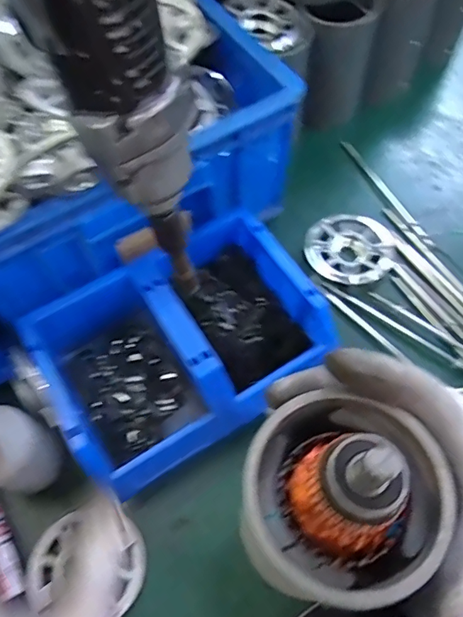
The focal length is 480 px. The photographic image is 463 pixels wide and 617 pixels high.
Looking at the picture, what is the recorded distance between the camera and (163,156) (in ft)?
0.572

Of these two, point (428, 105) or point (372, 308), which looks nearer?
point (372, 308)

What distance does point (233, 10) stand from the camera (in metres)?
0.460

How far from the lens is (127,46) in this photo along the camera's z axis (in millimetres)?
139

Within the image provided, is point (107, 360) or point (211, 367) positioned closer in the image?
point (211, 367)

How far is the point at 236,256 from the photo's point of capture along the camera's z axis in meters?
0.449

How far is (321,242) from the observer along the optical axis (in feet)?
1.522

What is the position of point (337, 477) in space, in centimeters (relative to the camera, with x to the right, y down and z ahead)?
(3.5, 5.5, 15.8)

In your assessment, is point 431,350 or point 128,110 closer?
point 128,110

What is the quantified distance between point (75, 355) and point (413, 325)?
0.302 metres

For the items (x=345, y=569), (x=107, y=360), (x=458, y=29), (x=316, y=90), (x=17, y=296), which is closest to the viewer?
(x=345, y=569)

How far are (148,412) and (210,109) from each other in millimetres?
251

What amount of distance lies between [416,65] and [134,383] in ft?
1.511

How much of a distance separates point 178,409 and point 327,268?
18.9cm

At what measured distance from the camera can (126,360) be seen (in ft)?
1.420

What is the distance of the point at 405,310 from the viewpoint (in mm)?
437

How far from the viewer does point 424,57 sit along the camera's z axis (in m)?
0.542

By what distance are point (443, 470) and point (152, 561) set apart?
0.248 m

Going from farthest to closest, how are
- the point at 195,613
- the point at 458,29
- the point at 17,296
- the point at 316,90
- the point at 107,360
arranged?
the point at 458,29 → the point at 316,90 → the point at 107,360 → the point at 17,296 → the point at 195,613

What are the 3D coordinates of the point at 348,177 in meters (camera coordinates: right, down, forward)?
(0.128, -0.144, 0.529)

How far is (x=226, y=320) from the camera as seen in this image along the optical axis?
423mm

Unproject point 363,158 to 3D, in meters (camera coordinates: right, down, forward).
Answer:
(0.146, -0.166, 0.533)

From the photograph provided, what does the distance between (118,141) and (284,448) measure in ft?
0.464
